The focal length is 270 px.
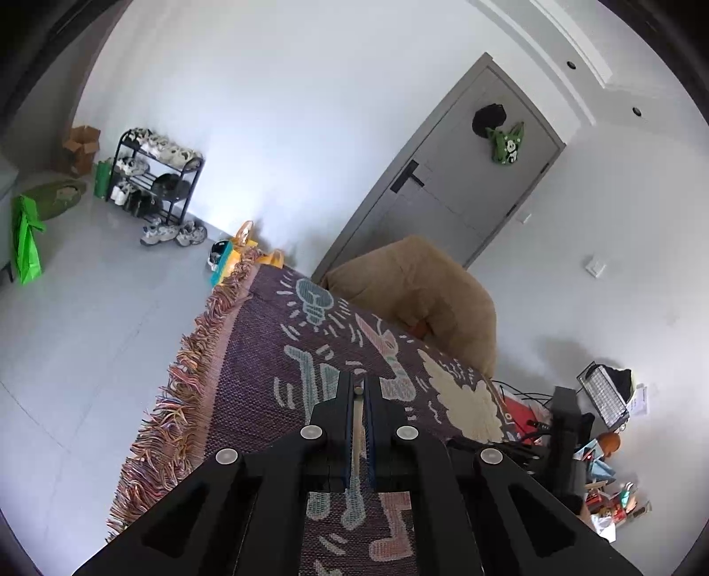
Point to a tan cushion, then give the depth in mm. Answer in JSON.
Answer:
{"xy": [421, 288], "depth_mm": 751}

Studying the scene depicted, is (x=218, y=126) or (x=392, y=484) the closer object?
(x=392, y=484)

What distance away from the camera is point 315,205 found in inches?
61.69

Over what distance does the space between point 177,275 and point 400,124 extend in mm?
1482

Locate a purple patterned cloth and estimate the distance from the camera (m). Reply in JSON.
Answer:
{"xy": [248, 355], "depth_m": 0.300}

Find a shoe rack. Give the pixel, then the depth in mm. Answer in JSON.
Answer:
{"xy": [155, 177], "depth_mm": 1247}

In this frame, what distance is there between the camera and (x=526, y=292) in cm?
127.9

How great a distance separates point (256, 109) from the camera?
1.183 metres

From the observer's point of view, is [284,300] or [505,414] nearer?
[284,300]

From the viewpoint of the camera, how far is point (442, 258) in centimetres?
77.1

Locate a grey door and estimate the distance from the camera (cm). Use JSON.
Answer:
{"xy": [465, 177], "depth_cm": 147.4}

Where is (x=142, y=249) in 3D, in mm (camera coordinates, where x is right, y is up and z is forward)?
(-1177, 325, 1138)

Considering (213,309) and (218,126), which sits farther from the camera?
(218,126)

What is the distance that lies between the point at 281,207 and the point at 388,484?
1.704 meters

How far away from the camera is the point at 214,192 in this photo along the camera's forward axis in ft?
4.783

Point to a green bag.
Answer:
(27, 239)

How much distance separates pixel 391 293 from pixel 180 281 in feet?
3.638

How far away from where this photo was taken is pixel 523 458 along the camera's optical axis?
22.9 cm

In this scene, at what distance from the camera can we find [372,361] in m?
0.443

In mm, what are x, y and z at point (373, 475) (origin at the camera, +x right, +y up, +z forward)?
(5, -49, 70)

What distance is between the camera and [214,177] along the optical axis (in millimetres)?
1399

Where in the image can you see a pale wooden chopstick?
(356,426)

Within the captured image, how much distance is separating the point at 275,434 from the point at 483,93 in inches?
74.04
